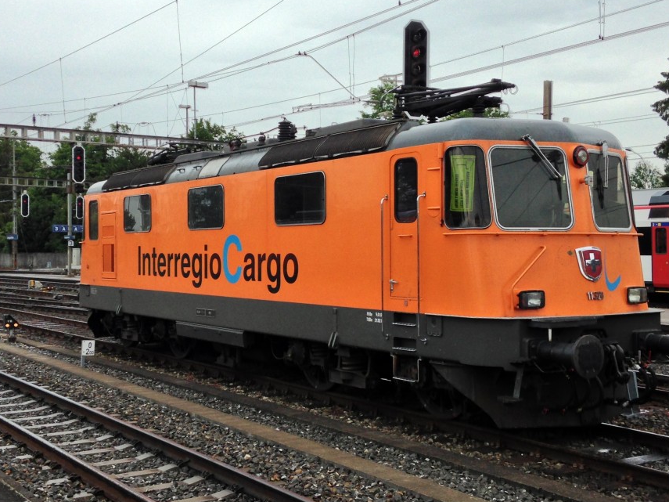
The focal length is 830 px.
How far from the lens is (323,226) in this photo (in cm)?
1018

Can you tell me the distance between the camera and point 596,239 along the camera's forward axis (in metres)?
8.62

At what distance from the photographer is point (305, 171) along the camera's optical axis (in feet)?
34.5

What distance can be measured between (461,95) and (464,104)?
0.35ft

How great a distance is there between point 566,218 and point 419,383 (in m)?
2.35

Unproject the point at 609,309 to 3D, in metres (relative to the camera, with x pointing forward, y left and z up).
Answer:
(8.50, -2.83, -0.60)

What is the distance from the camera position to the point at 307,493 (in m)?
7.15

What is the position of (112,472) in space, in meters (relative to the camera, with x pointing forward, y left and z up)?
(7.99, 2.08, -2.07)

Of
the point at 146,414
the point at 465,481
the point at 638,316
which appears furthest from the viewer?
the point at 146,414

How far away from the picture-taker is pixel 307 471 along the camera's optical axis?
308 inches

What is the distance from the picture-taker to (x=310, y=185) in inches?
412

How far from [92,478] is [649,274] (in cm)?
2173

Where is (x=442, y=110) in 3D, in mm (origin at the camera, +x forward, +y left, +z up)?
(9925, -1297, 1682)

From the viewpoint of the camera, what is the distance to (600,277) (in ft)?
27.9

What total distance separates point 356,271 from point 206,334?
423 cm

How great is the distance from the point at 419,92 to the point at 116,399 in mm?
5943

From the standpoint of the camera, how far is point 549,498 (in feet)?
22.5

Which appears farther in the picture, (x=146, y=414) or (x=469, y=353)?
(x=146, y=414)

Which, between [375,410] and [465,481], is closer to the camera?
[465,481]

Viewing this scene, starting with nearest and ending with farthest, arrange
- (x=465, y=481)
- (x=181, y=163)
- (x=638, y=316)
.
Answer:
(x=465, y=481) → (x=638, y=316) → (x=181, y=163)

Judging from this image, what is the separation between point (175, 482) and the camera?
7529 millimetres

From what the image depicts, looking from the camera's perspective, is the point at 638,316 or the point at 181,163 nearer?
the point at 638,316

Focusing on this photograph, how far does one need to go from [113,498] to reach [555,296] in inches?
176
